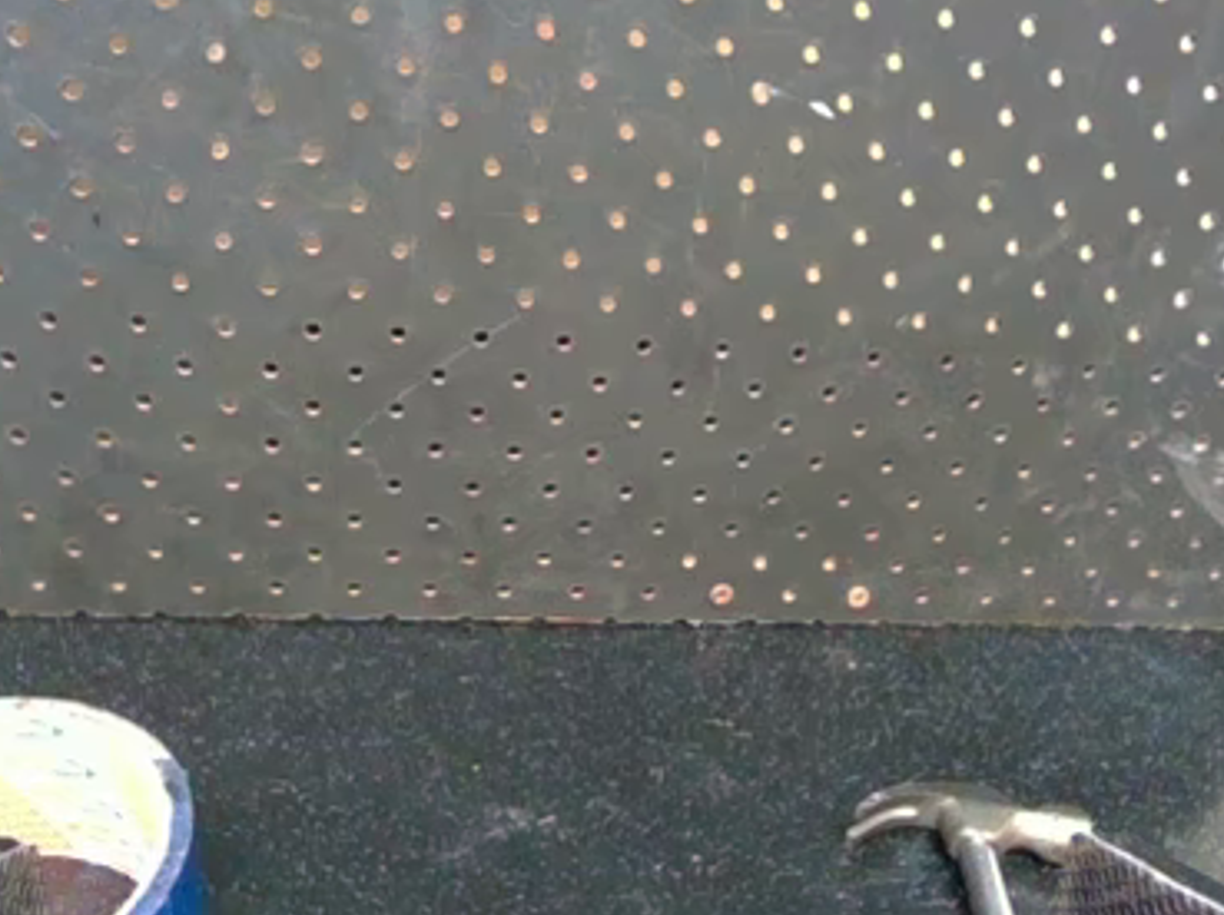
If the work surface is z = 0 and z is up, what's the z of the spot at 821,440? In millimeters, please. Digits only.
73
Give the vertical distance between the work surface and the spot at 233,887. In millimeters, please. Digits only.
0
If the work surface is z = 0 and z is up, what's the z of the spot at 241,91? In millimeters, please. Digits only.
168
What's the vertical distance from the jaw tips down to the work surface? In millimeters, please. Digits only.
149
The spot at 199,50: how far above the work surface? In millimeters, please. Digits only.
177
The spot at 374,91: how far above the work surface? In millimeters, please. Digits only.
170
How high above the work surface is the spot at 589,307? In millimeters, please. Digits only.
113
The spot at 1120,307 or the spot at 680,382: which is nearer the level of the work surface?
spot at 680,382
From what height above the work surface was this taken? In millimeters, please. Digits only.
226
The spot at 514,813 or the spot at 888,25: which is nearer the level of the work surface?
spot at 514,813
